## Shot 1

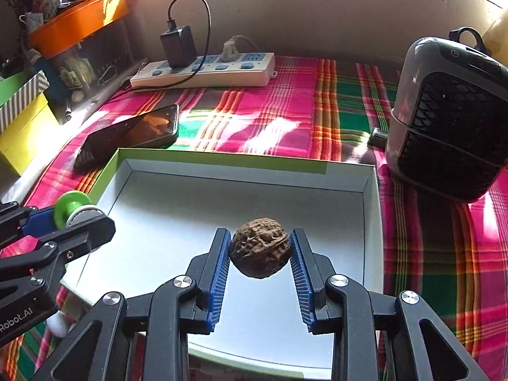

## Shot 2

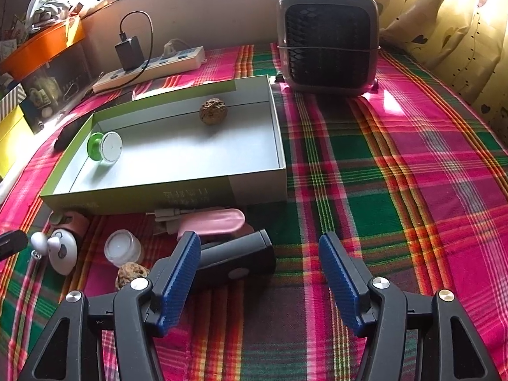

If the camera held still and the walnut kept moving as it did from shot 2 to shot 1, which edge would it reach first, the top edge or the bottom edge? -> the bottom edge
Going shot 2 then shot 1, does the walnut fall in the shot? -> yes
